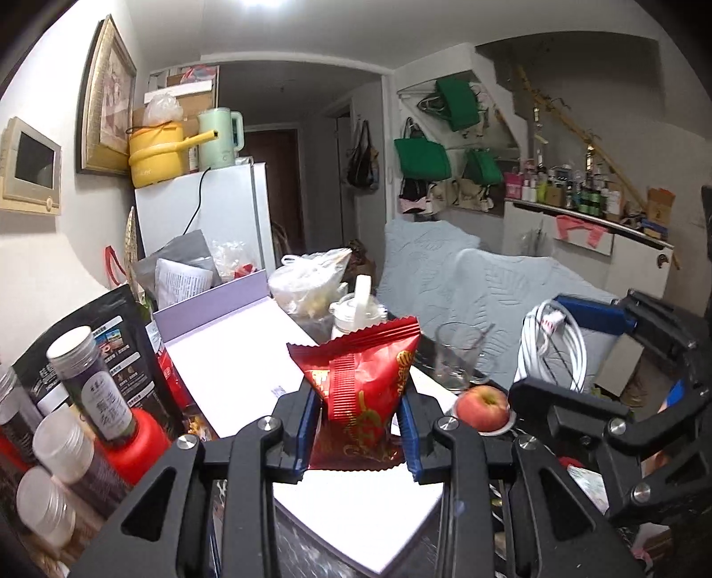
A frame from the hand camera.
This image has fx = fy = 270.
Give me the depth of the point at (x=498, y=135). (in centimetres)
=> 193.0 cm
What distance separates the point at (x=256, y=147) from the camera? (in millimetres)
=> 3121 mm
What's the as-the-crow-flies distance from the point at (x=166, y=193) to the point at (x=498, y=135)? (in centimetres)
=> 259.1 cm
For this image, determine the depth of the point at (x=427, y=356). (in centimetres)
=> 56.1 cm
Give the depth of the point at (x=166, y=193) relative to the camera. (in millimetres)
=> 726 mm
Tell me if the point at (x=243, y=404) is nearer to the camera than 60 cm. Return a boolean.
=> True
